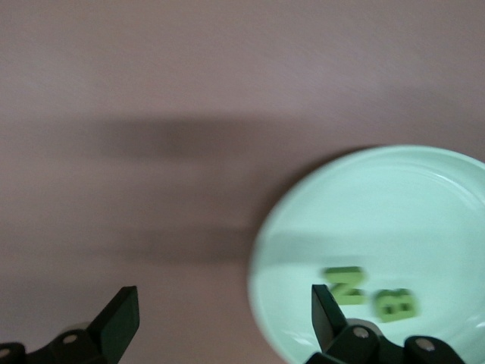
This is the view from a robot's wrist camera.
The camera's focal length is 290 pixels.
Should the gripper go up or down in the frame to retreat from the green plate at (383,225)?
Down

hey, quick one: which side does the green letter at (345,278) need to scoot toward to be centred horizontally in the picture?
Left

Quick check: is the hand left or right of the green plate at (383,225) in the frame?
Left

